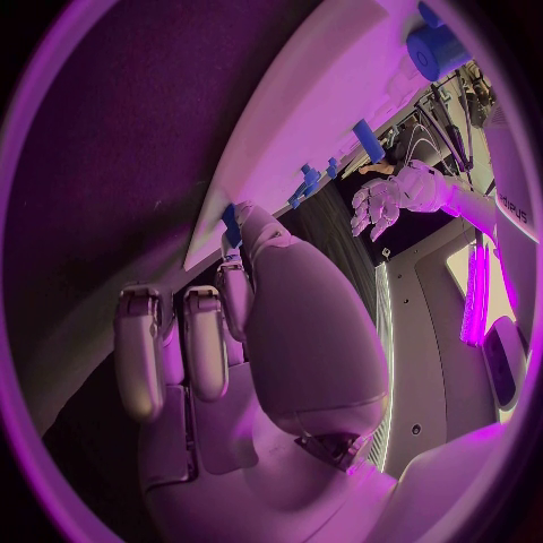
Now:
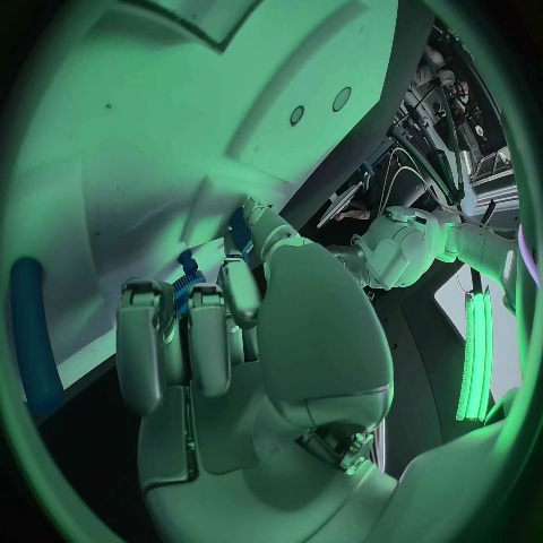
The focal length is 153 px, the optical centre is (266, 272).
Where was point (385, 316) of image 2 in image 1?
[399, 272]
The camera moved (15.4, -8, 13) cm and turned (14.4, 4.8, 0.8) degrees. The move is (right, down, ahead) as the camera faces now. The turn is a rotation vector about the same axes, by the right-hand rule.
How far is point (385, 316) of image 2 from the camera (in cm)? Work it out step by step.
Same point in image 1: (399, 272)
Lens distortion: too large to triangulate
Depth ≈ 216.4 cm
